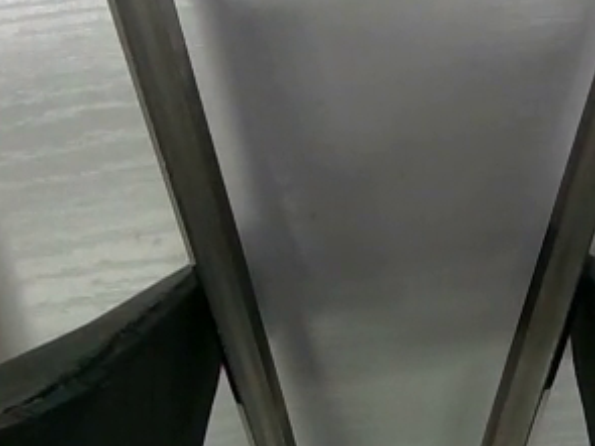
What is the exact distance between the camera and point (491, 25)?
5.12 inches

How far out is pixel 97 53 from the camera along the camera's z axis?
14.1 centimetres

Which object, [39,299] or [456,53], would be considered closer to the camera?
[456,53]

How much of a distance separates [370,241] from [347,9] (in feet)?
0.139

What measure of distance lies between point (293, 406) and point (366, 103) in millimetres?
64

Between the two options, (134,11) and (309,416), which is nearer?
(134,11)

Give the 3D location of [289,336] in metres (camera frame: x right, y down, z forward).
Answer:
(-0.001, 0.022, 0.157)

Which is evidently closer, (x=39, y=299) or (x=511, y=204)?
(x=511, y=204)

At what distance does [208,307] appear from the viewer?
0.465 ft

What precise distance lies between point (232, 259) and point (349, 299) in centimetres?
2.3

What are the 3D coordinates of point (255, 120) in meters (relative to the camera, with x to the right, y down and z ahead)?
(-0.007, -0.018, 0.142)

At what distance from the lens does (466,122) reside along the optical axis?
5.40 inches

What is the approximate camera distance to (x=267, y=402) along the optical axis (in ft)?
0.530

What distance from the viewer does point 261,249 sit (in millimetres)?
151

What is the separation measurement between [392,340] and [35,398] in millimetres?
80

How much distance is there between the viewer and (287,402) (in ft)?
0.534

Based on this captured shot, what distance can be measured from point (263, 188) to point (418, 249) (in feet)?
0.100

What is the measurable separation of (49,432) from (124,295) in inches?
2.88

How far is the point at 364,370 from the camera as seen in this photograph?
159 mm

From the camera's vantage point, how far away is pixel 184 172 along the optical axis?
146 millimetres

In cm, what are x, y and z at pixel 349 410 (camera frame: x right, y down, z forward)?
(1.1, 3.7, 16.3)
